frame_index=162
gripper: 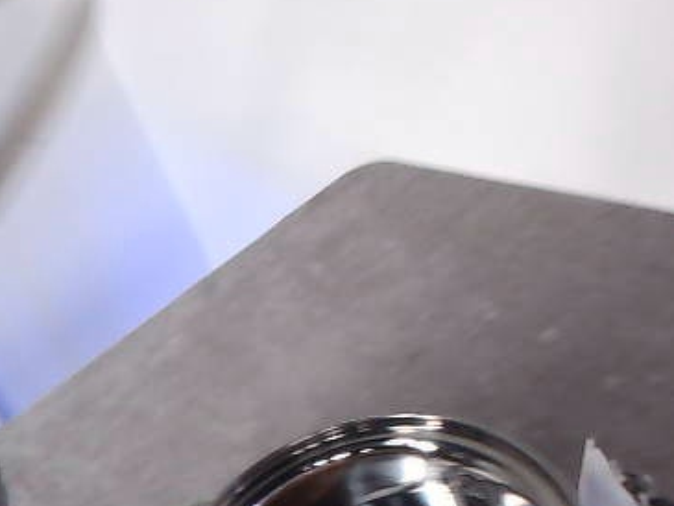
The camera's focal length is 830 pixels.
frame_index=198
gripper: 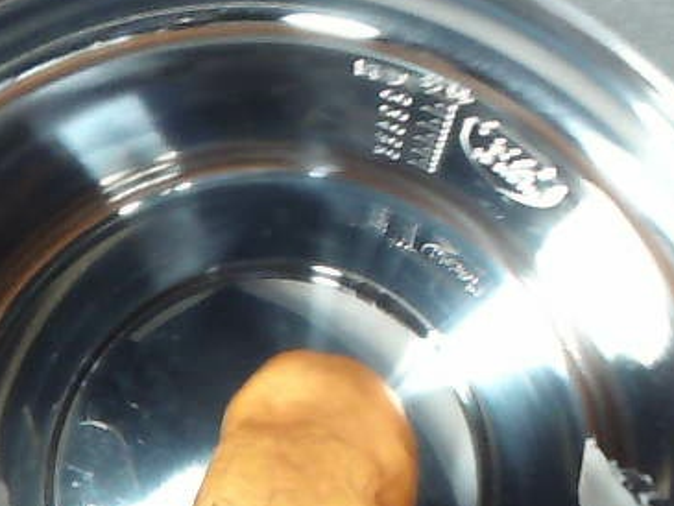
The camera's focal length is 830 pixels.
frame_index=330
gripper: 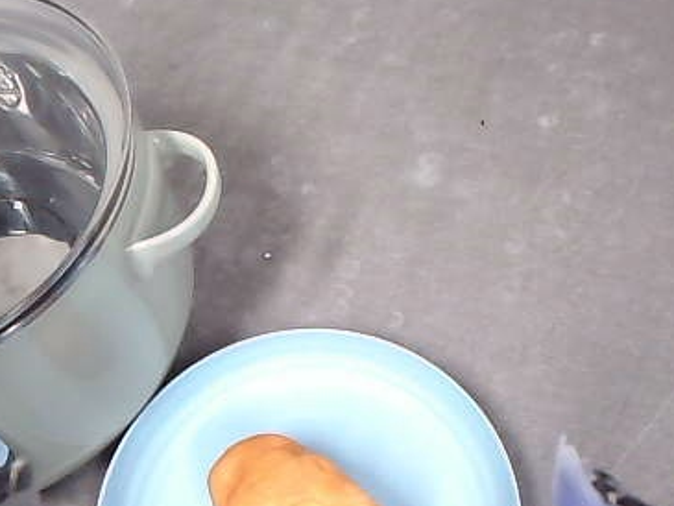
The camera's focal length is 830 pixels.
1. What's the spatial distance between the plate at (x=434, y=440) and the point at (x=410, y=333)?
About 6.9 cm
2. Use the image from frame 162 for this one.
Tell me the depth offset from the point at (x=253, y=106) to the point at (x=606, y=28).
About -50.7 cm
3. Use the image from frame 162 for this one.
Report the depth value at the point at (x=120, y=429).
About 80.6 cm
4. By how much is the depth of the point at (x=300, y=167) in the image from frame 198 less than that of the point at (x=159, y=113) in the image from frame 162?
130.2 cm
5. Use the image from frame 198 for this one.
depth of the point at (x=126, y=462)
About 25.6 cm
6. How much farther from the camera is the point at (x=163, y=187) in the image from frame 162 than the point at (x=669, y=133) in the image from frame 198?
149.0 cm
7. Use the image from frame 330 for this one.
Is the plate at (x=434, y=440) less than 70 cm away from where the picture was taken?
Yes
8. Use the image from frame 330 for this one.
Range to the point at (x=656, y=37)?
About 58.2 cm
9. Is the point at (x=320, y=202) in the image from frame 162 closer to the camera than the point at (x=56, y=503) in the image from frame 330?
No
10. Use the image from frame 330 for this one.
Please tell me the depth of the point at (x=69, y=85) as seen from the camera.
About 42.1 cm
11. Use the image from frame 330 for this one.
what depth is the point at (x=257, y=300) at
About 48.2 cm
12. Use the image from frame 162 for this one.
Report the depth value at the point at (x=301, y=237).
About 100.8 cm
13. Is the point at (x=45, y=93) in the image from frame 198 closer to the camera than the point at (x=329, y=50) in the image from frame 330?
Yes
